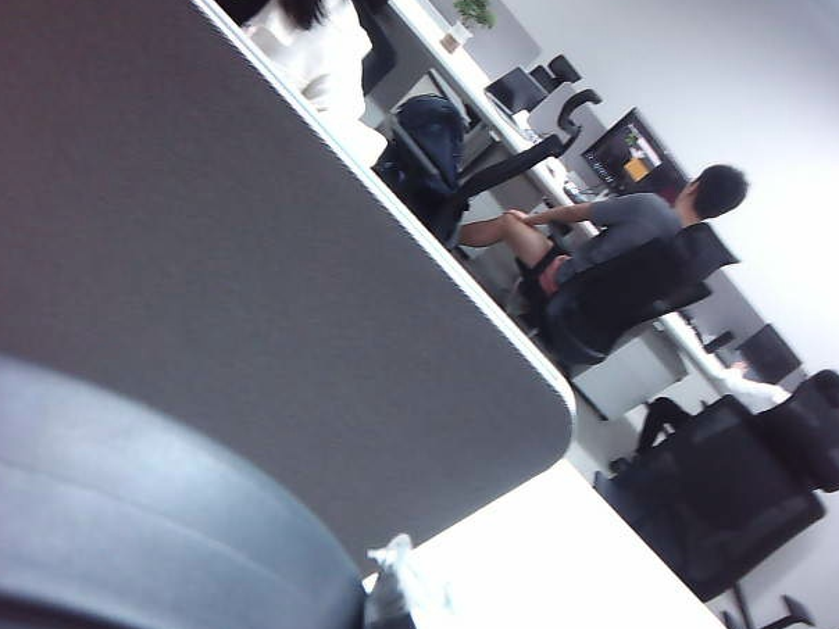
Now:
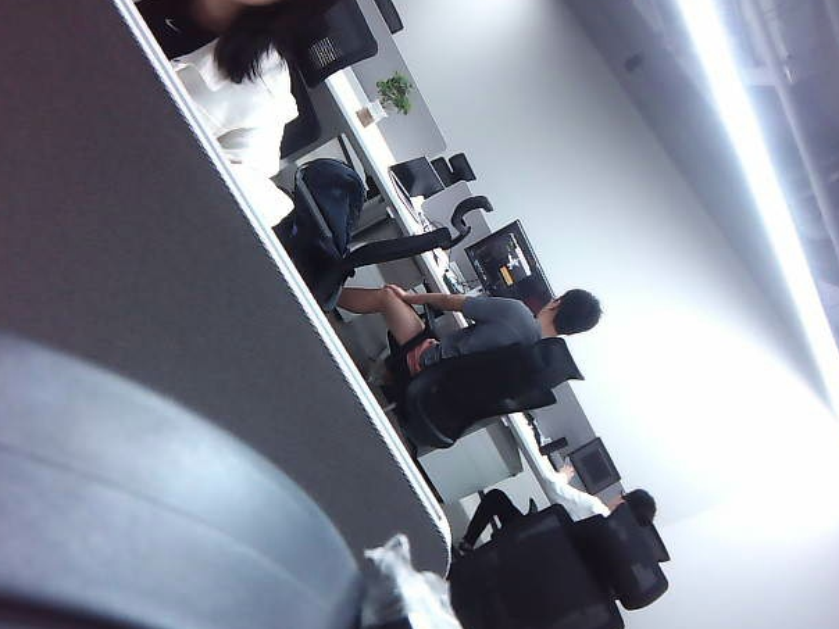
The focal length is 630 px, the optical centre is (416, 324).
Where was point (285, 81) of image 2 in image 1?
[351, 14]
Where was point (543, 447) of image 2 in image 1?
[708, 345]
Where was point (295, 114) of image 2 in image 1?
[368, 47]
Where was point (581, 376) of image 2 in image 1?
[736, 260]
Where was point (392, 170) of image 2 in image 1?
[488, 91]
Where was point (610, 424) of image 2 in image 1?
[780, 306]
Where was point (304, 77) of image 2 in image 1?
[369, 5]
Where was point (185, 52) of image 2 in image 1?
[252, 13]
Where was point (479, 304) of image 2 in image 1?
[607, 207]
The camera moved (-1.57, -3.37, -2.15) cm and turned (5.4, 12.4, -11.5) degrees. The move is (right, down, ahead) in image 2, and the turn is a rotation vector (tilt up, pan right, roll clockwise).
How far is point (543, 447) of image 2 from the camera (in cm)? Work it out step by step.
In image 1: (708, 345)
Lens distortion: small
Without the rotation = (708, 345) rotated by (-5.4, -12.4, 11.5) degrees = (543, 443)
Disparity in y = 443 - 447 = -4 px, too small to triangulate
Depth by eye ~ 385.2 cm
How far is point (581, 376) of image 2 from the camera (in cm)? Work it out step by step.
In image 1: (736, 260)
Lens distortion: small
Without the rotation = (736, 260) rotated by (-5.4, -12.4, 11.5) degrees = (580, 369)
Disparity in y = 369 - 376 = -7 px, too small to triangulate
Depth by eye ~ 280.1 cm
